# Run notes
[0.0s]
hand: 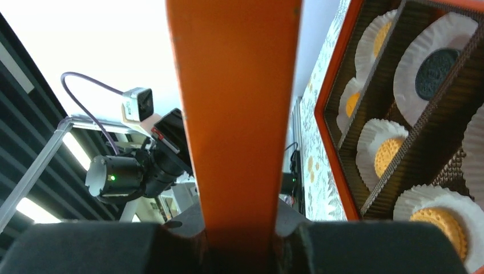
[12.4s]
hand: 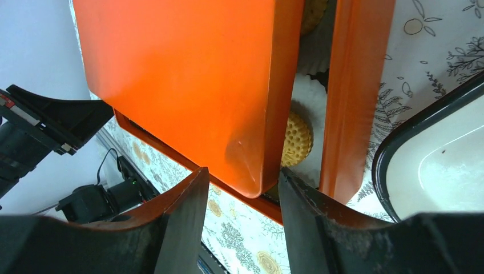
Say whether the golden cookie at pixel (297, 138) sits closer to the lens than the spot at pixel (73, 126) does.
yes

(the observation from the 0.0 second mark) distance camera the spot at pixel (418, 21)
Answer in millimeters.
about 257 mm

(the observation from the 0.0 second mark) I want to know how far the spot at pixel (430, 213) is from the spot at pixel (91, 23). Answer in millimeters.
about 856 mm

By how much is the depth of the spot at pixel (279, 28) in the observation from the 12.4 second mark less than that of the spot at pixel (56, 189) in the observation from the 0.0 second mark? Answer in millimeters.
2706 mm

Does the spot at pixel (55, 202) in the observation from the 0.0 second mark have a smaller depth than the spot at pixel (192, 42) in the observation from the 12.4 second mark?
no

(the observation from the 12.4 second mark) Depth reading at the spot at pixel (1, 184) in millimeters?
about 283 mm

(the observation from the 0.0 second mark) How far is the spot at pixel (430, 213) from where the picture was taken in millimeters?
about 209 mm

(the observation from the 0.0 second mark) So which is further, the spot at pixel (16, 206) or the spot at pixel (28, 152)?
the spot at pixel (28, 152)

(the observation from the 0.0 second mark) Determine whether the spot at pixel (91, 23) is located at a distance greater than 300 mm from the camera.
yes

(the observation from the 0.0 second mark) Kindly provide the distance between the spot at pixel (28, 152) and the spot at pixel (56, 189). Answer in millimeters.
about 743 mm

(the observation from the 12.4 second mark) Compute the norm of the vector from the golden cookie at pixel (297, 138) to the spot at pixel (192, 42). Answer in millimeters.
about 105 mm

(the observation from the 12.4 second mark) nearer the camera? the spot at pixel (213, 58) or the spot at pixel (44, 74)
the spot at pixel (213, 58)

